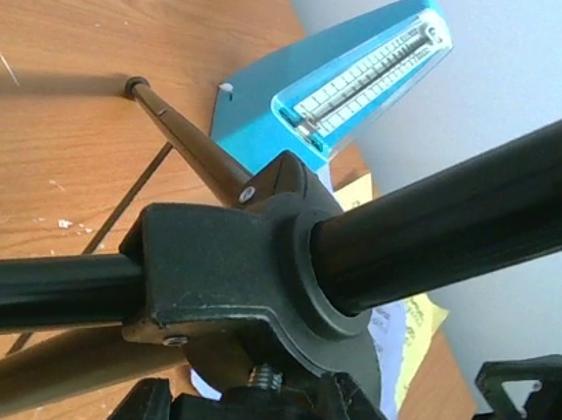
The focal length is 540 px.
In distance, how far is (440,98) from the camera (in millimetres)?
715

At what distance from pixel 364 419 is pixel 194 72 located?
0.452 metres

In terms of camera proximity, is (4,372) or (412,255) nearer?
(412,255)

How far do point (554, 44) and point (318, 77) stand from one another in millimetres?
369

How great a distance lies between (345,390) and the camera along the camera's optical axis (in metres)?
0.082

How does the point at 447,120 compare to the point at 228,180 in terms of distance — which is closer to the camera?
the point at 228,180

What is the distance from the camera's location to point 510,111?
0.675 meters

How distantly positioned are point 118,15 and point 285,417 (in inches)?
16.74

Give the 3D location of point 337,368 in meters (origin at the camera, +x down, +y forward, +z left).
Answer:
(0.029, 0.099, -0.010)

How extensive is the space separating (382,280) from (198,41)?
18.37 inches

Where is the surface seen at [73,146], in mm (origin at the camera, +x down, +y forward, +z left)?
(-41, 339, 135)

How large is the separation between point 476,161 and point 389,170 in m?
0.680

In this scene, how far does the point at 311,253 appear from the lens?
0.099m

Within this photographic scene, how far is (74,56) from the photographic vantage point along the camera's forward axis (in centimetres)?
37.3

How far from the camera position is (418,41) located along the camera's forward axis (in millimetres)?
410

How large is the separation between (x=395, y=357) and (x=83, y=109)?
0.384 metres

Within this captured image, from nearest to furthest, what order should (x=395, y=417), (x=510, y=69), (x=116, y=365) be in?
(x=116, y=365) → (x=395, y=417) → (x=510, y=69)

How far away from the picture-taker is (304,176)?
12.0cm

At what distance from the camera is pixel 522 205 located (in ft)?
0.265

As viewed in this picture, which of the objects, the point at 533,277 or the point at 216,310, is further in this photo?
the point at 533,277

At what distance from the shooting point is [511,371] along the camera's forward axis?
318mm

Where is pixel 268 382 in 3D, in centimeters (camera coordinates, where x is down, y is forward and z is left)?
(2.9, 9.0, 0.2)

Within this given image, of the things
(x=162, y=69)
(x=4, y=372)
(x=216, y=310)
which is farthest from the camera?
(x=162, y=69)
